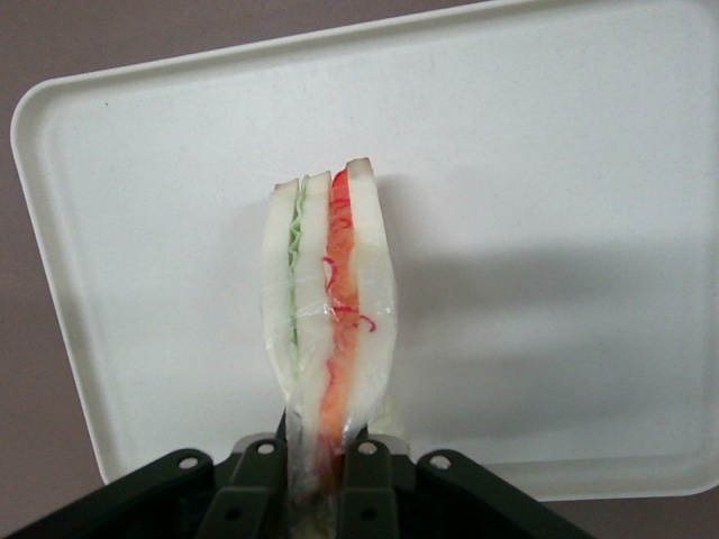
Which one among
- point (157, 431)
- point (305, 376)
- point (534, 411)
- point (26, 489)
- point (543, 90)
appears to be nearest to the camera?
point (305, 376)

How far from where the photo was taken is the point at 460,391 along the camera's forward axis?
0.829 ft

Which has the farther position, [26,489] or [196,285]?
[26,489]

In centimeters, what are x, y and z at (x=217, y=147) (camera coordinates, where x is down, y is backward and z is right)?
(-7.1, -24.0, -8.0)

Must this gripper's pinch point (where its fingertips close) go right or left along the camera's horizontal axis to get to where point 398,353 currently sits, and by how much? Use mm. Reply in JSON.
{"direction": "right", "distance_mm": 33}

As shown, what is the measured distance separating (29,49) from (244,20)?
0.406 ft

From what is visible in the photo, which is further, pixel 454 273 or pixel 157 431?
pixel 157 431

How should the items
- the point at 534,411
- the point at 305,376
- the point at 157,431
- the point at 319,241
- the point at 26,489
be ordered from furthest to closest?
the point at 26,489 > the point at 157,431 > the point at 534,411 > the point at 319,241 > the point at 305,376

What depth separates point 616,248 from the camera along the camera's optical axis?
9.01 inches

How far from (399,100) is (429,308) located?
4.42 inches

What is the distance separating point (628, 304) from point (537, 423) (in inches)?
3.31

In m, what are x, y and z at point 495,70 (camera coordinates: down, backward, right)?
(-0.103, -0.217, 0.067)

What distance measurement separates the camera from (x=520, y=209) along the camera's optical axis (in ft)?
0.75

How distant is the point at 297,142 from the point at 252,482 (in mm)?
180

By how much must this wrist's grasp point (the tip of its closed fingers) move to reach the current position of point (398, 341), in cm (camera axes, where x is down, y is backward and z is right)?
(-1.4, -8.7, 3.3)

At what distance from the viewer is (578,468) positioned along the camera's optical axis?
25.5cm

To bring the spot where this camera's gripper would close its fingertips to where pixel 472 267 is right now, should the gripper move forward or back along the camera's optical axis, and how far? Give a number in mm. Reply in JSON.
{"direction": "forward", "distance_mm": 75}

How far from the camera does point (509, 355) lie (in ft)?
0.81

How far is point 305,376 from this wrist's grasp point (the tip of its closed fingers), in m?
0.03

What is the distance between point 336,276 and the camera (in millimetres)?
157

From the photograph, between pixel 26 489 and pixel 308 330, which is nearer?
pixel 308 330

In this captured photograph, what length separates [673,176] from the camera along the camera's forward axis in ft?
0.72

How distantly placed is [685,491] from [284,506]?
251 mm

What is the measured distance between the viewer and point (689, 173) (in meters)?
0.22

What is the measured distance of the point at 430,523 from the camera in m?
0.11

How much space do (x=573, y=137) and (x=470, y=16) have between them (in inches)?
3.13

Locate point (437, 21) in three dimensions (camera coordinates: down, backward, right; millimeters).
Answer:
(-126, -216, 37)
